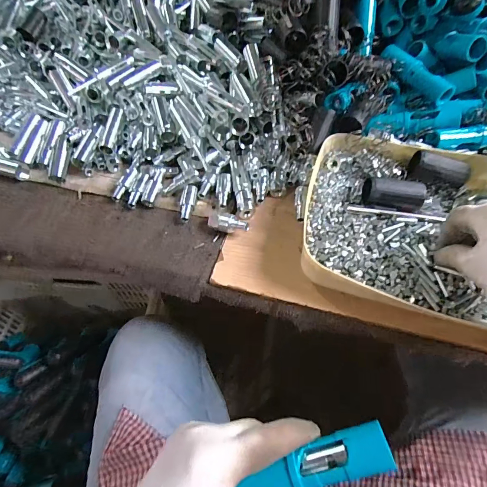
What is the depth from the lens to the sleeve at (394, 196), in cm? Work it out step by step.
Edges: (362, 189), (426, 198)
Physical size parallel to the image plane ≈ 7.4 cm
Size in pixels = sqrt((426 - 362)^2 + (198 - 189)^2) = 65 px
Focal length ≈ 330 px
Depth = focal length * physical size / size in pixels = 330 * 7.4 / 65 = 37.6 cm
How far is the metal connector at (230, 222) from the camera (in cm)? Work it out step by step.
Edges: (208, 218), (248, 229)
Physical size parallel to the image plane ≈ 5.2 cm
Size in pixels = sqrt((248 - 208)^2 + (229 - 218)^2) = 41 px
Depth = focal length * physical size / size in pixels = 330 * 5.2 / 41 = 41.9 cm
